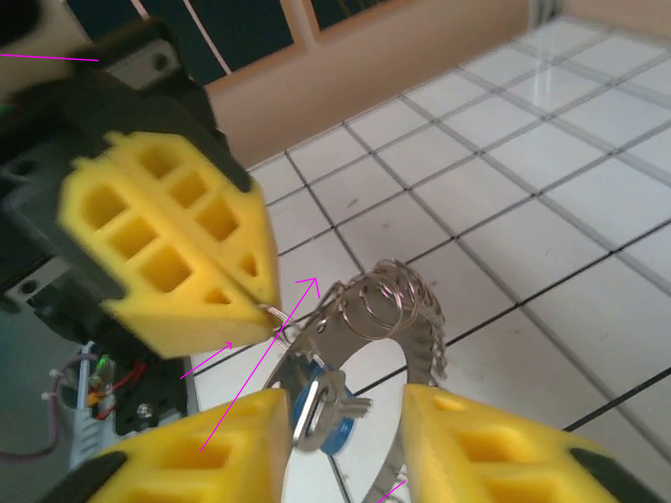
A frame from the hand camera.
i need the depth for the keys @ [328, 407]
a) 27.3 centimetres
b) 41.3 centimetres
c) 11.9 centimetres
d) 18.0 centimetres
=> c
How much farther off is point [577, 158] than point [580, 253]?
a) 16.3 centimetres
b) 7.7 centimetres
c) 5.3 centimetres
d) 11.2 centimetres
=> b
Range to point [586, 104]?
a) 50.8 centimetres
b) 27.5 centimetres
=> a
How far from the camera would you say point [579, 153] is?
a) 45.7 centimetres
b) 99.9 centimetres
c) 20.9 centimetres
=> a
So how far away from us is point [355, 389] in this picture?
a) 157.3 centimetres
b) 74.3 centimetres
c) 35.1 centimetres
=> c
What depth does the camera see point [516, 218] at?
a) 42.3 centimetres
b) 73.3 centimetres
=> a
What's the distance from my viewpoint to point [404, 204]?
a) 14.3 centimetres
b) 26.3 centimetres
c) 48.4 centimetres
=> c
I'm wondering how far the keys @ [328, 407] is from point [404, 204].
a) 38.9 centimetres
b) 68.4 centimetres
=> a
